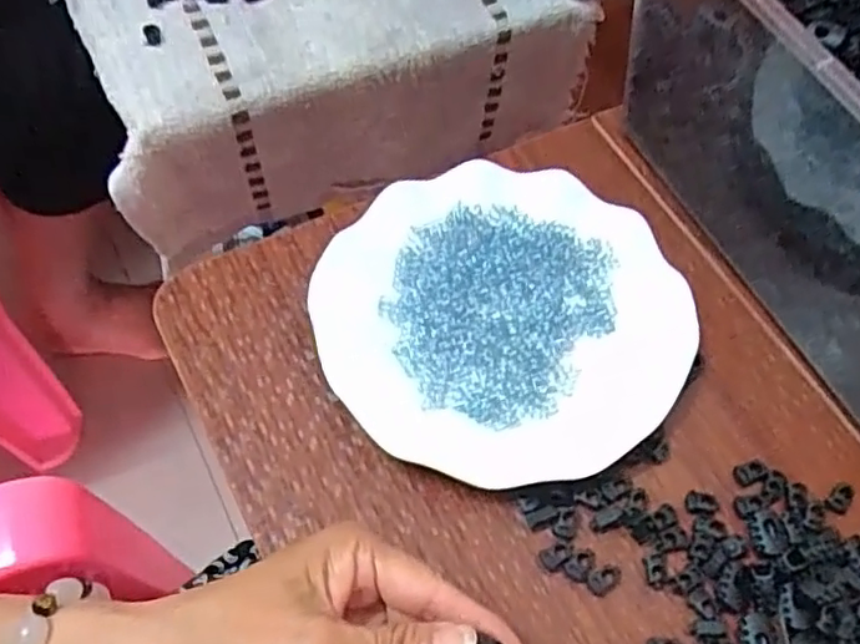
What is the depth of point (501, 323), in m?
0.377
